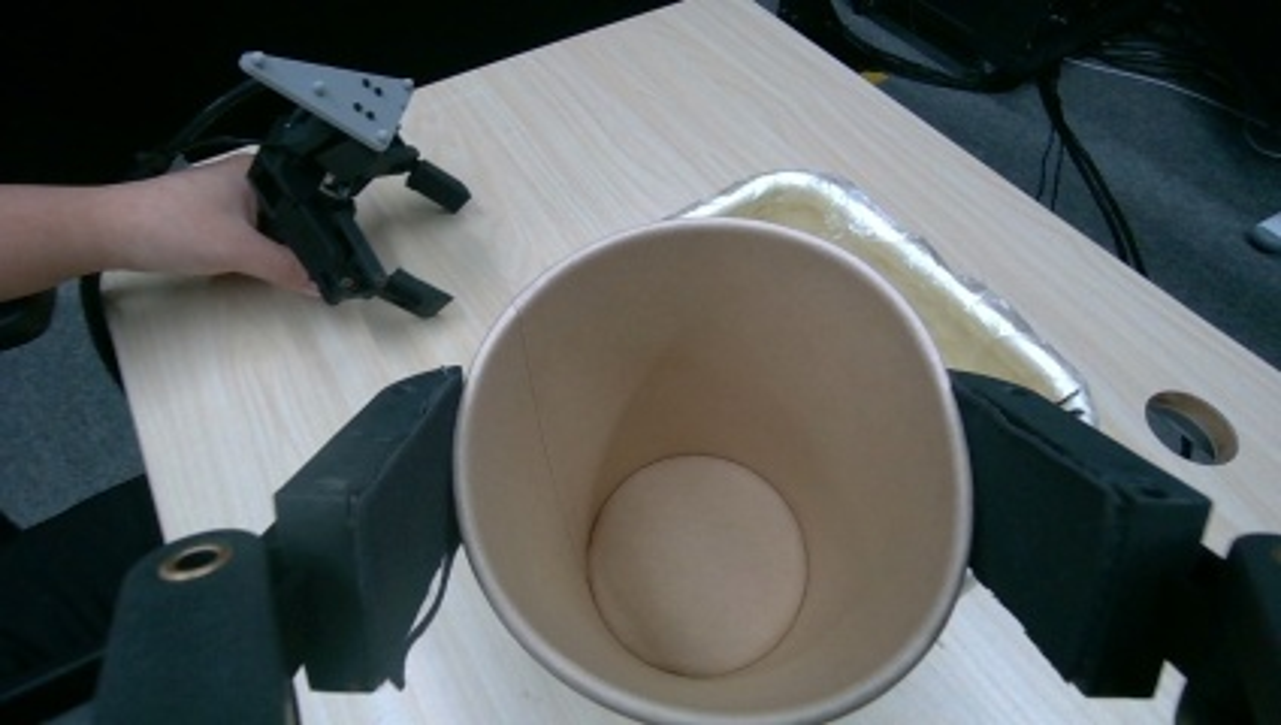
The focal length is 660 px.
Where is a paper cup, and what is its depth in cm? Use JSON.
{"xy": [711, 466], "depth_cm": 16.4}
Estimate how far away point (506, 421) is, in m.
0.10
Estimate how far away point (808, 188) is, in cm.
27.2
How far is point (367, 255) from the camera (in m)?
0.37
